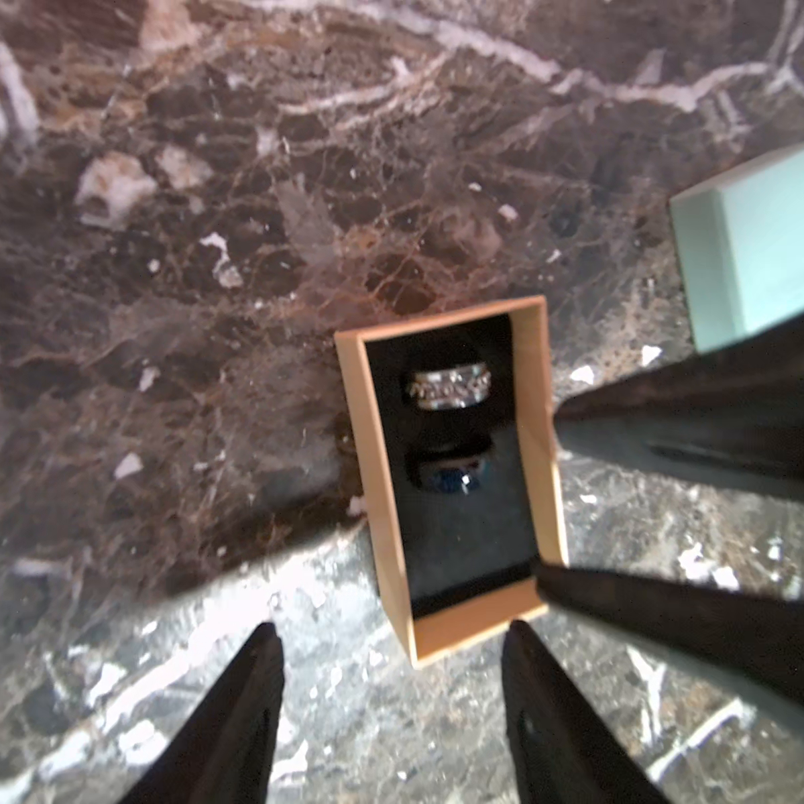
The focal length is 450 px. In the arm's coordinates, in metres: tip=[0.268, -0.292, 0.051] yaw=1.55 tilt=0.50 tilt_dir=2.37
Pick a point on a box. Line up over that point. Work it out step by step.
Box: pixel (756, 224)
Going straight down, the gripper lands at: (346, 569)
Error right in the picture: about 0.124 m
Error up in the picture: about 0.093 m
Picture right, in the arm's axes = (cos(yaw), sin(yaw)) = (cos(1.55), sin(1.55)) = (0.021, 1.000)
Picture up, in the arm's axes = (-sin(yaw), cos(yaw)) = (-1.000, 0.021)
Move = error right * picture right + error up * picture up = 0.124 * (0.021, 1.000) + 0.093 * (-1.000, 0.021) = (-0.090, 0.126) m
Goal = tip + move = (0.268, -0.292) + (-0.090, 0.126) = (0.178, -0.166) m
Length of the move = sqrt((-0.090)^2 + 0.126^2) = 0.155 m
Lined up before moving (within 0.02 m)? 0.155 >= 0.02, so no
